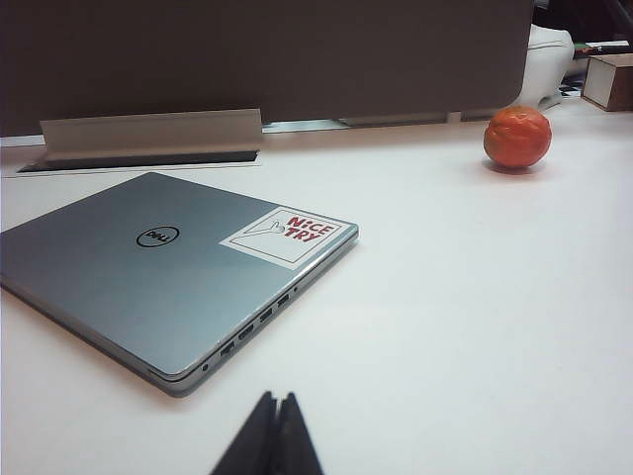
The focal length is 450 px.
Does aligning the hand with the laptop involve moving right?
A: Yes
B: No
B: No
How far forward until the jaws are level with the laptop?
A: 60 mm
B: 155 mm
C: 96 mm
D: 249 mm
D: 249 mm
